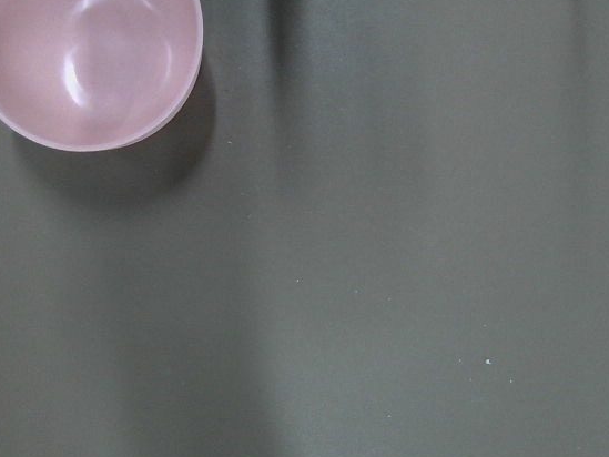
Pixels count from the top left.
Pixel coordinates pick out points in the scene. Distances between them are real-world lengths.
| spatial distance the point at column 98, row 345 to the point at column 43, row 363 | 4 cm |
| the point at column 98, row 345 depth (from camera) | 34 cm |
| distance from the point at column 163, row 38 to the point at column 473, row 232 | 24 cm |
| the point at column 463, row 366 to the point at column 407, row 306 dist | 5 cm |
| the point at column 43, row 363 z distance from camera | 34 cm |
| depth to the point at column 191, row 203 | 34 cm |
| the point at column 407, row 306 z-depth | 34 cm |
